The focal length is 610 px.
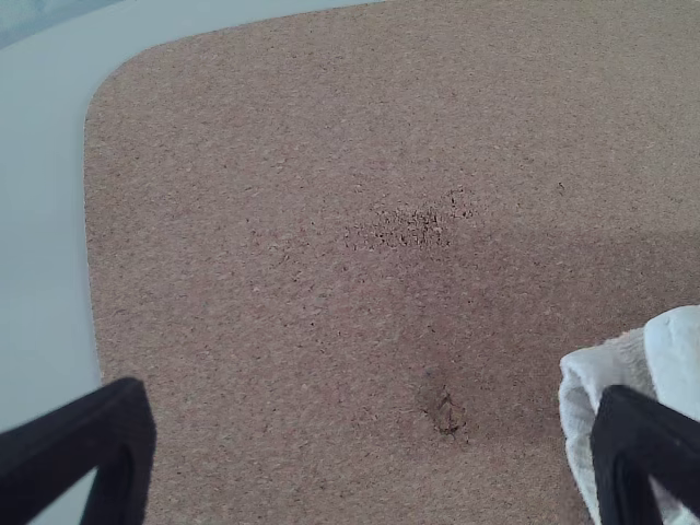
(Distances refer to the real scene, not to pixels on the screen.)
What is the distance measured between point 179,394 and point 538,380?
12.9 centimetres

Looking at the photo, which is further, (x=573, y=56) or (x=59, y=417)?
(x=573, y=56)

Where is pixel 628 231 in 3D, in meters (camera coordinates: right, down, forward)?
(0.105, -0.017, 0.232)

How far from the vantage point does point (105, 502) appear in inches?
2.94

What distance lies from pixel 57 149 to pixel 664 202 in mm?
272

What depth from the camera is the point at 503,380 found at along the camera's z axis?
0.686ft

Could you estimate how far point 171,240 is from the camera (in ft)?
0.716

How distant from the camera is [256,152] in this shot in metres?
0.232

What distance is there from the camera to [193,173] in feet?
0.747

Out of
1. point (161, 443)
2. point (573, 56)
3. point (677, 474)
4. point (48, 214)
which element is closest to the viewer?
point (677, 474)

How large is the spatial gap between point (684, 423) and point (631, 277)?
173mm

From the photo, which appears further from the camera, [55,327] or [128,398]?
[55,327]

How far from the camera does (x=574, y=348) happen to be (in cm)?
21.4

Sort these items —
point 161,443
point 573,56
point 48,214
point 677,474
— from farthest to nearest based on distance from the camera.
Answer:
point 573,56 > point 48,214 > point 161,443 > point 677,474

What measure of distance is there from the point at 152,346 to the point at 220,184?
0.223ft

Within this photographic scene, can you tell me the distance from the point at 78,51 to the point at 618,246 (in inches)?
10.64

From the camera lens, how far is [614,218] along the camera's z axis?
0.233 metres

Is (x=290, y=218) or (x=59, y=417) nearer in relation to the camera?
(x=59, y=417)

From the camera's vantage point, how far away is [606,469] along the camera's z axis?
8.1 cm

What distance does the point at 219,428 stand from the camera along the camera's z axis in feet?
0.648

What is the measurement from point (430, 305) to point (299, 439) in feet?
0.218

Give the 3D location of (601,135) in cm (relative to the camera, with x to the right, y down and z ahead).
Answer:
(10.0, -6.2, 24.7)

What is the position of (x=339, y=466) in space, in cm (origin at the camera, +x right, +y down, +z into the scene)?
(-1.3, 6.6, 19.6)
